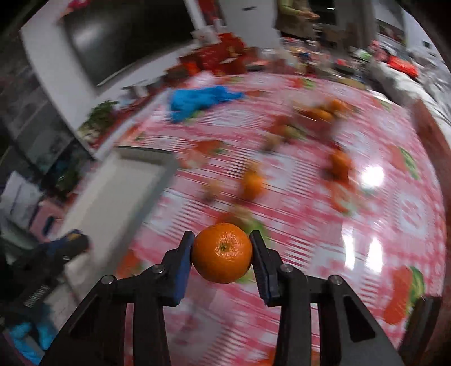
Do you know how wide the orange at column 221, row 254 is?
Answer:
~3.6cm.
How far is the orange at column 221, row 254 from where the picture was taken?
Answer:
~9.2cm.
